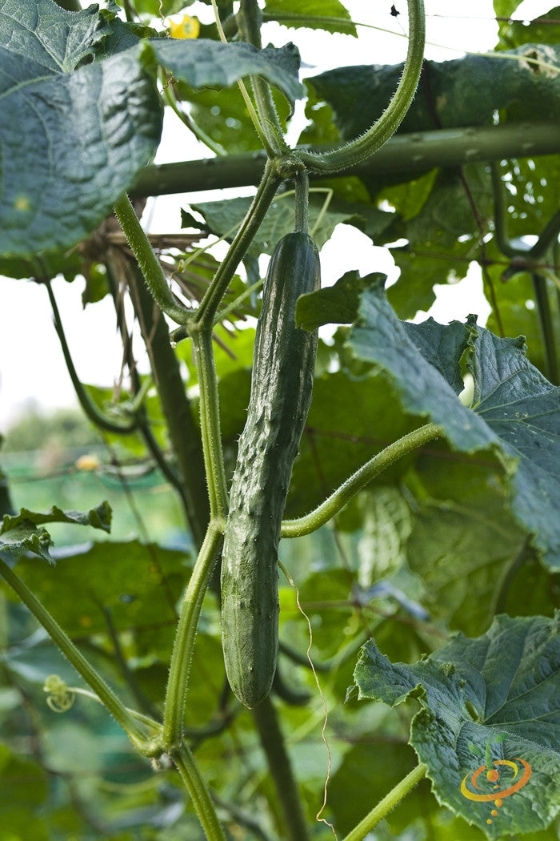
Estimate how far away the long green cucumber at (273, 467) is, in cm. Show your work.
Edge pixels: (300, 230), (237, 698)
True size ≈ 32.5 cm
Size in pixels = √((300 − 237)² + (698 − 230)²) = 472 px
Focal length ≈ 790 px
Depth = focal length × true size / size in pixels = 790 × 32.5 / 472 = 54.4 cm
